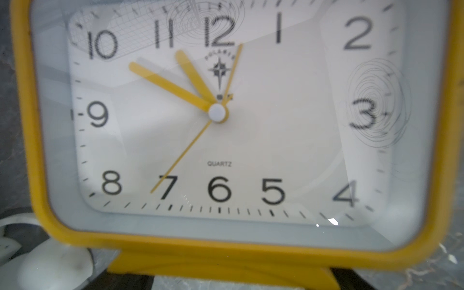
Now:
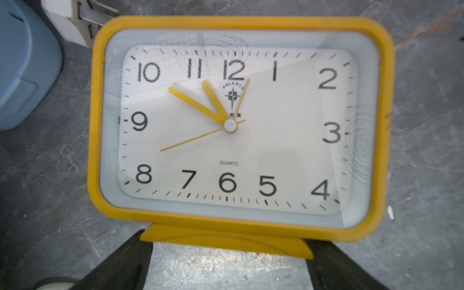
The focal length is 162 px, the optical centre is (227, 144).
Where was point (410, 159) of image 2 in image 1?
out of view
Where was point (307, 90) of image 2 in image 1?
moved
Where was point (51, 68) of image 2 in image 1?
out of view
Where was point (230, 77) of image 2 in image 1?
moved
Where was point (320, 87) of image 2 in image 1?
moved
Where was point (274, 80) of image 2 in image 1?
moved
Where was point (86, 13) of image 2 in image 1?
out of view
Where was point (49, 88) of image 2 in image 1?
out of view
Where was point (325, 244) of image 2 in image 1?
on the gripper
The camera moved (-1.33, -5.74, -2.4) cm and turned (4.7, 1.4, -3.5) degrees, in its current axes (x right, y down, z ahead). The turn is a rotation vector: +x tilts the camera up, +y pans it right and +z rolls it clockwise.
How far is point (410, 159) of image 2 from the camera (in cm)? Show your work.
In image 1: out of view, so can't triangulate
Depth ~ 11.1 cm
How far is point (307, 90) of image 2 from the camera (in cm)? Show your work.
In image 1: it moved, so can't triangulate
Depth ~ 8.1 cm
